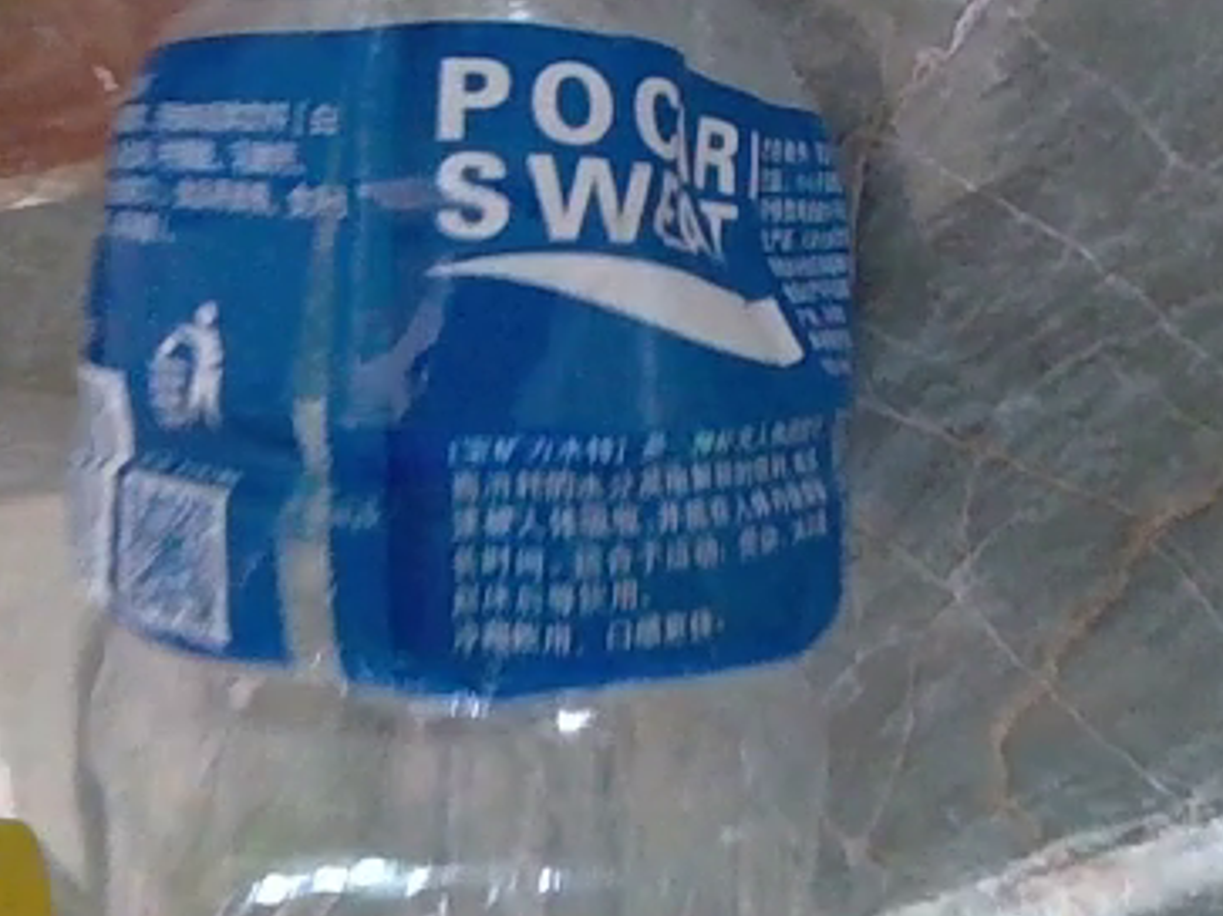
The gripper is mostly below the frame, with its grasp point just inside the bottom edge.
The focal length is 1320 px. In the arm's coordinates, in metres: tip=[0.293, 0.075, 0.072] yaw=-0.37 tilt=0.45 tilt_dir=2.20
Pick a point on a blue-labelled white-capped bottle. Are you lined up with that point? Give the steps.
Blue-labelled white-capped bottle: pixel (459, 395)
Spot straight below the gripper: (857, 597)
Gap right in the picture: about -0.015 m
Gap up in the picture: about 0.035 m
Picture right, in the arm's axes = (cos(yaw), sin(yaw)) = (cos(-0.37), sin(-0.37)) = (0.932, -0.362)
Picture up, in the arm's axes = (-sin(yaw), cos(yaw)) = (0.362, 0.932)
Move = gap right * picture right + gap up * picture up = -0.015 * (0.932, -0.362) + 0.035 * (0.362, 0.932) = (-0.001, 0.038) m
Goal = tip + move = (0.293, 0.075) + (-0.001, 0.038) = (0.292, 0.113) m
Distance to move = sqrt((-0.001)^2 + 0.038^2) = 0.038 m
Lined up (within 0.02 m)? 0.038 >= 0.02, so no
